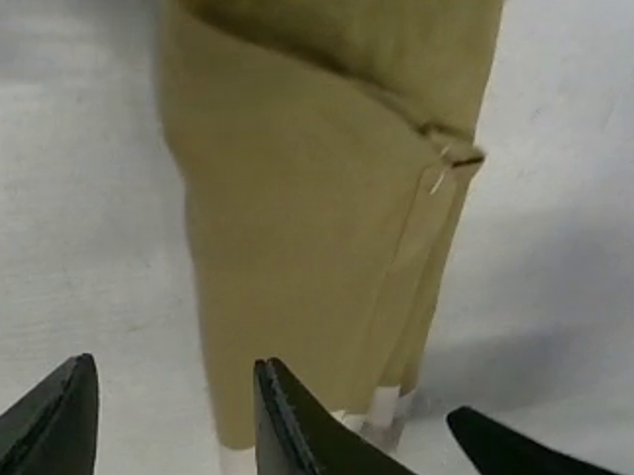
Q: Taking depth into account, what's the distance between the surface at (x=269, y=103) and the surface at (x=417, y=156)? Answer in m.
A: That's roughly 0.053 m.
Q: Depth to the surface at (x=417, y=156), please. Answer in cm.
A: Maybe 24.1 cm.
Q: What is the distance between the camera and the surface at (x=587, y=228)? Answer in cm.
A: Close to 30.2 cm.
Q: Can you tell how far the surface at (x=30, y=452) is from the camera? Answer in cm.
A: 9.0 cm.
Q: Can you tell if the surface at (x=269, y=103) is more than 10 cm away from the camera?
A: Yes.
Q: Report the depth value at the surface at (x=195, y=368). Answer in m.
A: The depth is 0.272 m.
